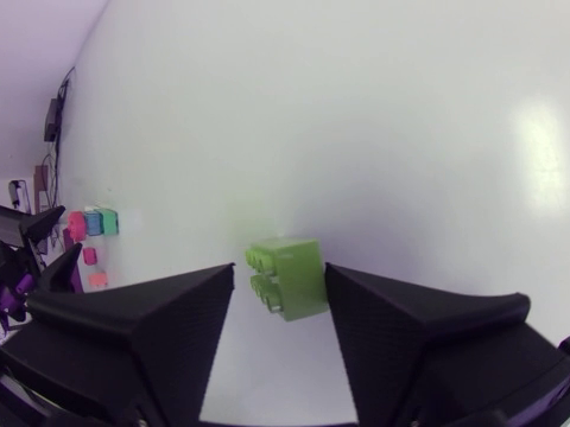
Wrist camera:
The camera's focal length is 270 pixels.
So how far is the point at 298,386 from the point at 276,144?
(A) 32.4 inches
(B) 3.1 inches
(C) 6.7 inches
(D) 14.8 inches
C

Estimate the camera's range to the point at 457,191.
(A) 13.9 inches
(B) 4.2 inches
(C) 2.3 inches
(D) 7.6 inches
B

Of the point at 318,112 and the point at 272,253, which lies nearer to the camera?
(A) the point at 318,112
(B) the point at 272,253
B

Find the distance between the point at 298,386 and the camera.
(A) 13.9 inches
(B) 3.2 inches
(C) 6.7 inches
C

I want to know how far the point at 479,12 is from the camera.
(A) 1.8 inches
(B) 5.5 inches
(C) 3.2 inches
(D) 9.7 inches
C

